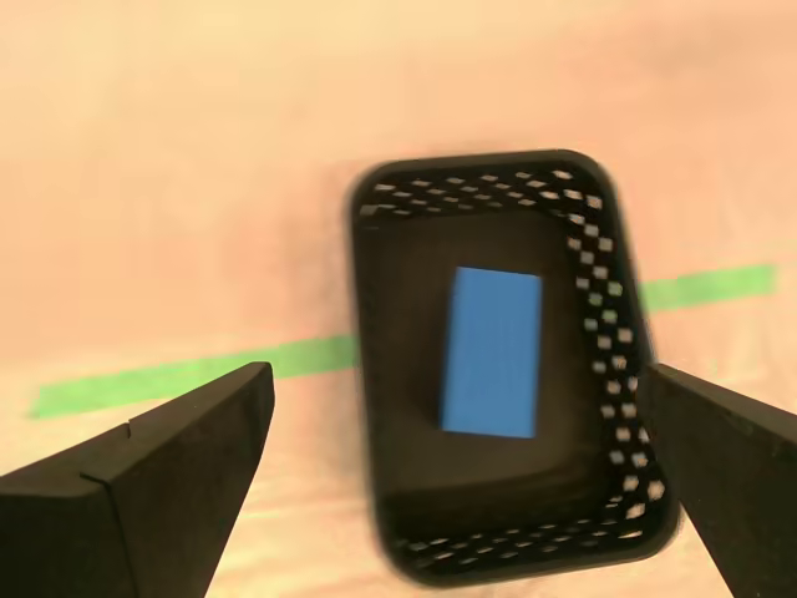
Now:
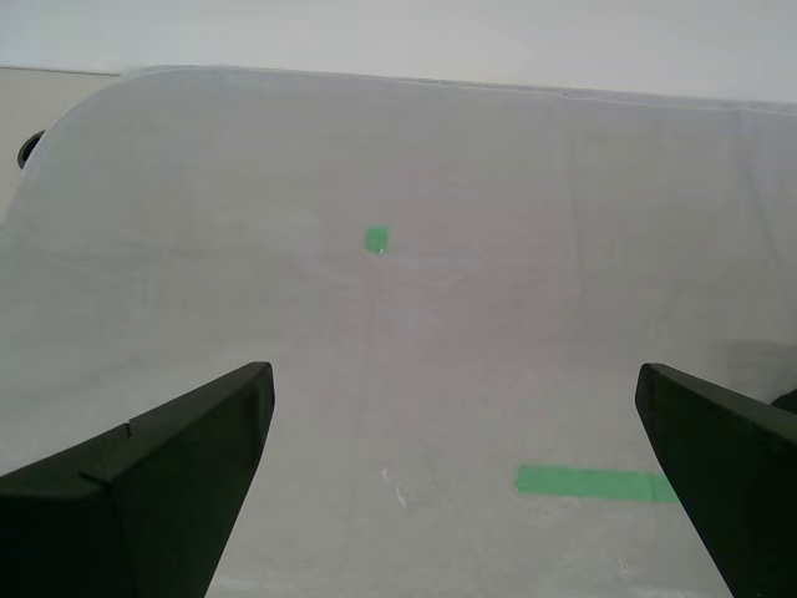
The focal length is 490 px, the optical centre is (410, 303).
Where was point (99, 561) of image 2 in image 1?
on the gripper
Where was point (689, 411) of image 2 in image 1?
on the gripper
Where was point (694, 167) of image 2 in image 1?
out of view
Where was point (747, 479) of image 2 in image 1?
on the gripper
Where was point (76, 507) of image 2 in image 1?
on the gripper
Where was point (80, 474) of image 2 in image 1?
on the gripper
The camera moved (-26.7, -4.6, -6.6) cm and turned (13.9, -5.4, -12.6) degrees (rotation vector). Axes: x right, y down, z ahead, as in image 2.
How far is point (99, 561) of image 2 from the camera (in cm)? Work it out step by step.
Same point in image 1: it moves with the camera, so can't triangulate
Estimated depth ≈ 5.6 cm
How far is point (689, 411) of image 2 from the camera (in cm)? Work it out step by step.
Same point in image 1: it moves with the camera, so can't triangulate
Estimated depth ≈ 8.8 cm
